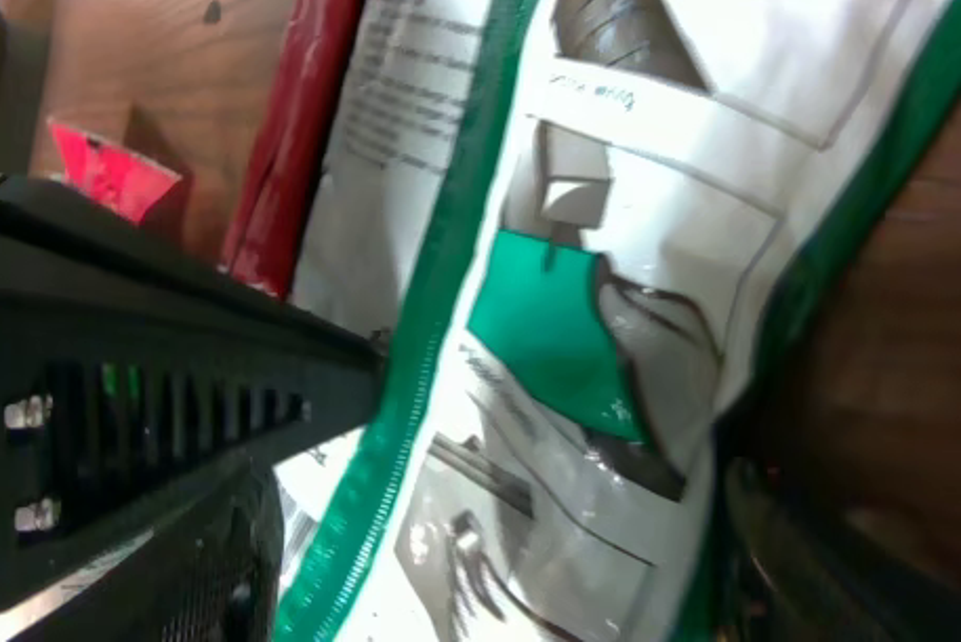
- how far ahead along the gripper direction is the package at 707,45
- ~0.024 m
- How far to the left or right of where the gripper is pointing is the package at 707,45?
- 0.031 m right
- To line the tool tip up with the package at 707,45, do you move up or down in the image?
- up
